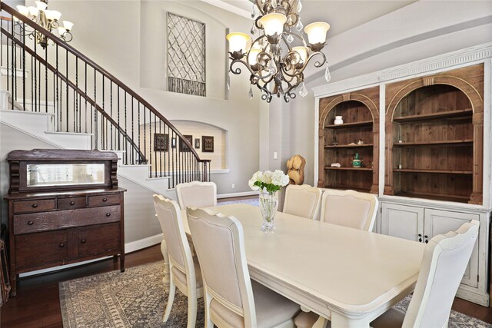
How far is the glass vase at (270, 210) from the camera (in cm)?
205.1
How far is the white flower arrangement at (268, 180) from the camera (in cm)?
202.0
